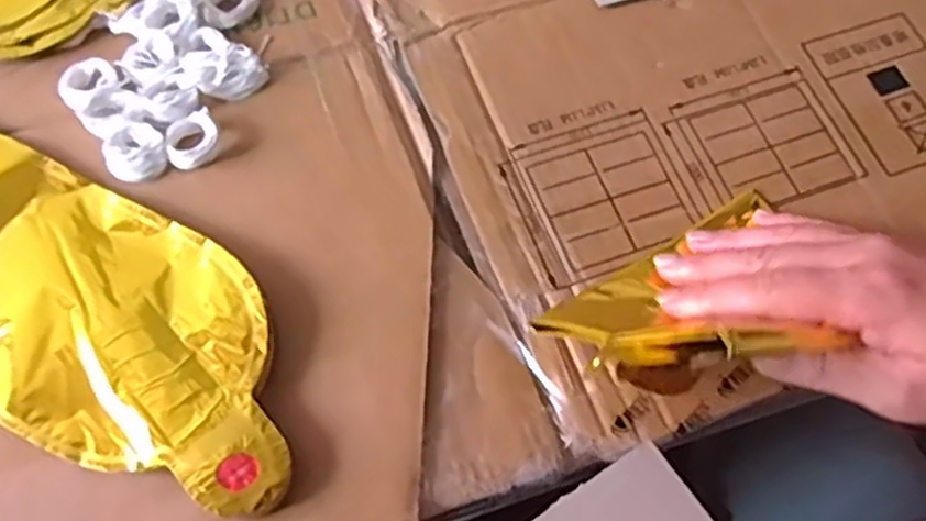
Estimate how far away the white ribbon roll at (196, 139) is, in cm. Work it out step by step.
Endpoints: (167, 155), (218, 128)
True size ≈ 2.8 cm
Apparent size = √((218 - 167)² + (155 - 128)²) = 58 px
Focal length ≈ 840 px
Distance from the camera = focal length · true size / apparent size = 840 · 2.8 / 58 = 40.6 cm
